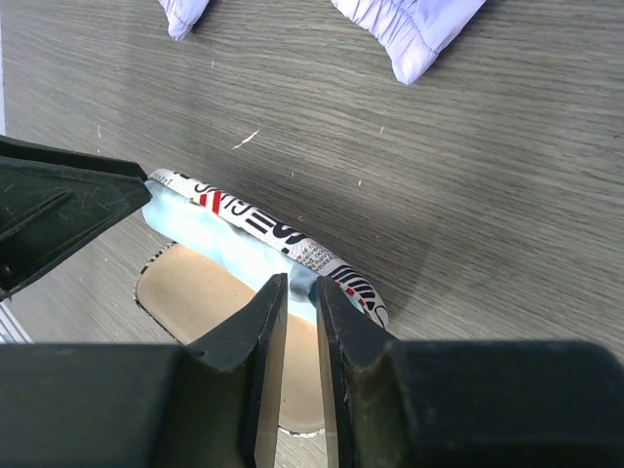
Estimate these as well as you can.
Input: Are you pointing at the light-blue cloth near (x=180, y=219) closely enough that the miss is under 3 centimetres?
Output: nope
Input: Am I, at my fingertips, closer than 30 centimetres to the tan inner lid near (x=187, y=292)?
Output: yep
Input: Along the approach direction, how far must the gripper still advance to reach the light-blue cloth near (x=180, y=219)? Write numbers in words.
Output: five centimetres
